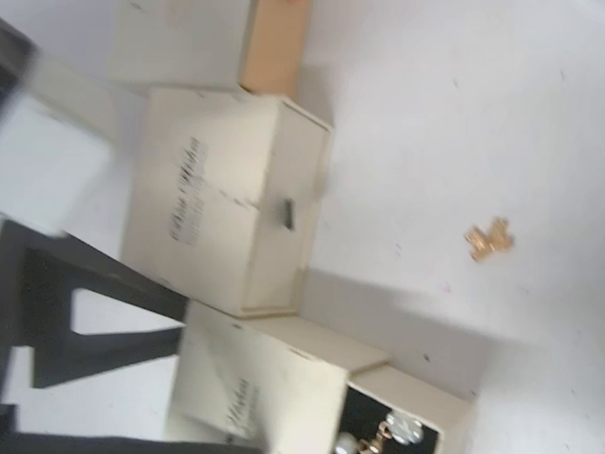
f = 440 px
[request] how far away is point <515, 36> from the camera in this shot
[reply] Roughly 15.3 centimetres.
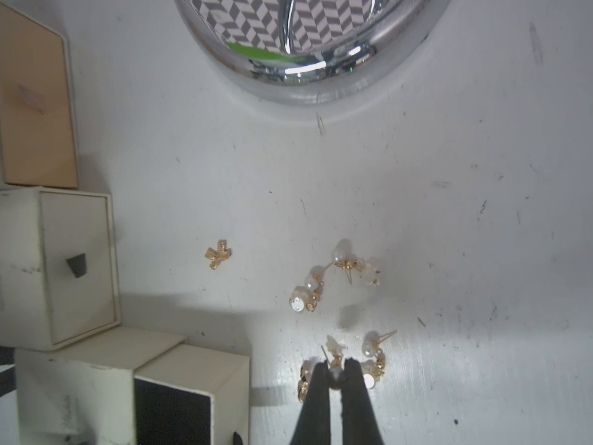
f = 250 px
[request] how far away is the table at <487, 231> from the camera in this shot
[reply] Roughly 11.1 centimetres.
